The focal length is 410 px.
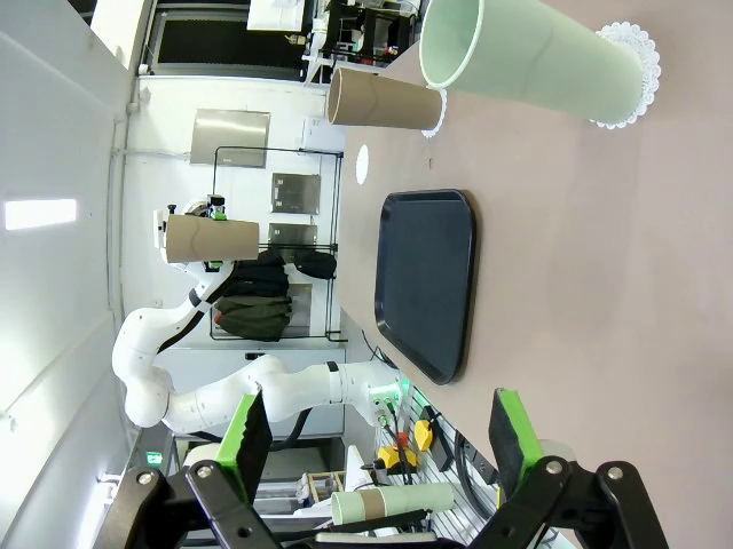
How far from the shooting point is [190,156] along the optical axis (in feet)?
12.785

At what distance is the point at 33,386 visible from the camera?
6.610 ft

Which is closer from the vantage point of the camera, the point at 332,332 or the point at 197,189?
the point at 197,189

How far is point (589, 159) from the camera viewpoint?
31.0cm

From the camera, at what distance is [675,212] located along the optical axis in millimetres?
230

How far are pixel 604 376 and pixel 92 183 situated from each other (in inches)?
151.83

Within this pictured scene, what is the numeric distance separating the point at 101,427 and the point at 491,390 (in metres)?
4.079

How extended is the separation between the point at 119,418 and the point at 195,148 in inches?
118.81

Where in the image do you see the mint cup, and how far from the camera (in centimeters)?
[538,56], 20.7 centimeters

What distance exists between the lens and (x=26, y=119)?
170.8cm

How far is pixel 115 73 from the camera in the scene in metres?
2.951

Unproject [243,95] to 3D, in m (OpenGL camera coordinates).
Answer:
(-1.319, 2.074, -3.934)

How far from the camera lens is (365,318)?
93.1 cm

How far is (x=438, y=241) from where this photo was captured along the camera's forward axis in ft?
1.919

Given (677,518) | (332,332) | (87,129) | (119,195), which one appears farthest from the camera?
(332,332)

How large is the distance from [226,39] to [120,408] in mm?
4246

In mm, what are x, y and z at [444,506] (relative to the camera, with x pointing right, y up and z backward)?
(163, -455, -791)

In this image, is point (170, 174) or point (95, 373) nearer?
point (95, 373)
